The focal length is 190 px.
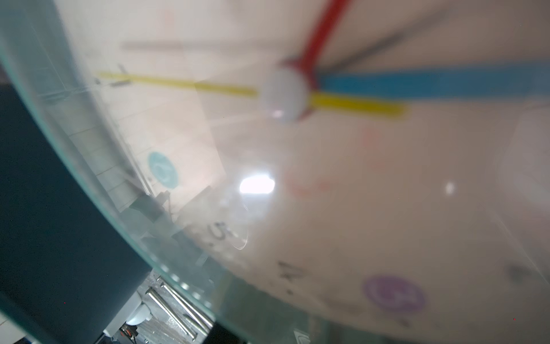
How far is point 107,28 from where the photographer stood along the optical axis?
5.6 centimetres

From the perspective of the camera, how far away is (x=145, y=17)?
0.171ft

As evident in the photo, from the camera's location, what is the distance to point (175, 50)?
54mm

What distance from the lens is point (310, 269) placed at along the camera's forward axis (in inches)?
3.56

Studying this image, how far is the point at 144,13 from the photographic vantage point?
0.052 m

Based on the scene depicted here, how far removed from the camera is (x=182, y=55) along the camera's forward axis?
0.054 m

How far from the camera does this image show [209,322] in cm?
19.7

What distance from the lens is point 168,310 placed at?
240mm

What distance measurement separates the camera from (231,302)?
0.072 metres
